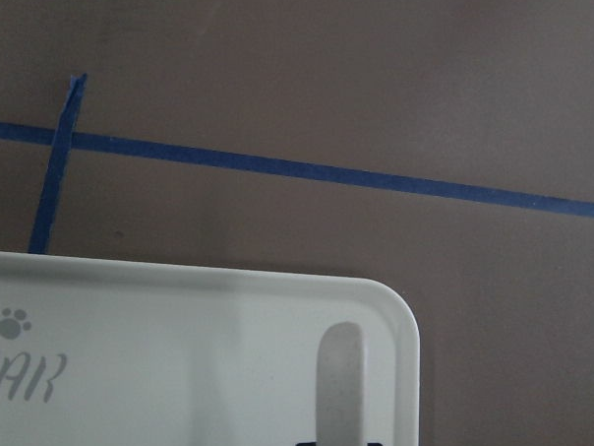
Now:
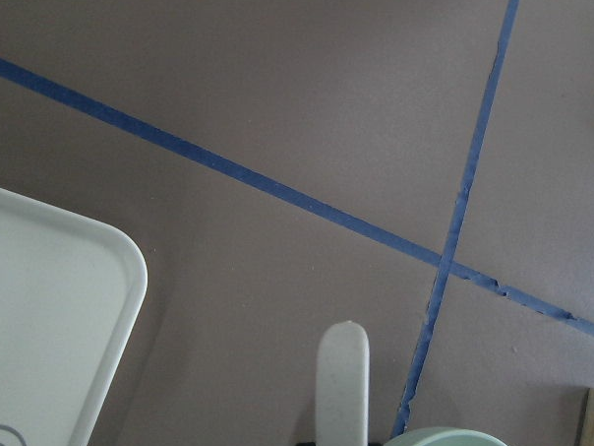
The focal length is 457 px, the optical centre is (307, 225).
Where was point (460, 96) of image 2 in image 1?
out of view
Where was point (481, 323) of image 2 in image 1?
out of view
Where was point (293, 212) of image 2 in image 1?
[519, 214]
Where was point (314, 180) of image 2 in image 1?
[527, 176]
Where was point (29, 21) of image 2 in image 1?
[225, 108]
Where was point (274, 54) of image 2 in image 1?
[445, 64]
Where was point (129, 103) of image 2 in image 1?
[333, 156]
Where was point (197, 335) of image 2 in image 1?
[472, 368]
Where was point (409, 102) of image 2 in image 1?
[590, 67]
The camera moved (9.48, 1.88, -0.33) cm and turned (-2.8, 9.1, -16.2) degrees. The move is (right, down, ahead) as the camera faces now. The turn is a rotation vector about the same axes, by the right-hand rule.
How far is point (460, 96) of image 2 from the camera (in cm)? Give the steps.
In image 1: out of view, so can't triangulate
Depth ~ 36.7 cm
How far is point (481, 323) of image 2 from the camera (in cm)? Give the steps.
In image 1: out of view, so can't triangulate
Depth ~ 35.1 cm
